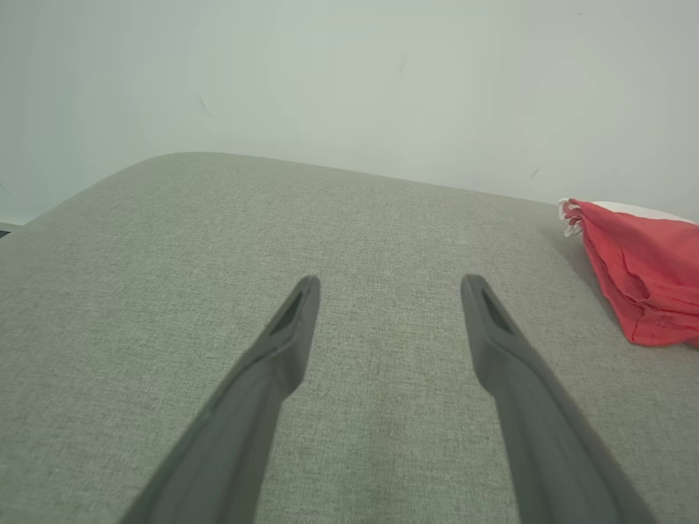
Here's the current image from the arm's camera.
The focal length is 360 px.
From where the picture was taken, point (55, 268) is about 10.6 in away.
Point (684, 102) has a depth from the camera of 20.5 in.
A string stretched from point (95, 413) to point (55, 268) would measure 5.4 in.
Point (75, 257) has a depth from the camera of 11.0 in.
The difference in camera distance, point (60, 138) minus point (95, 413), is 20.2 in.
Of point (255, 135) and point (378, 409), the camera is closer to point (378, 409).
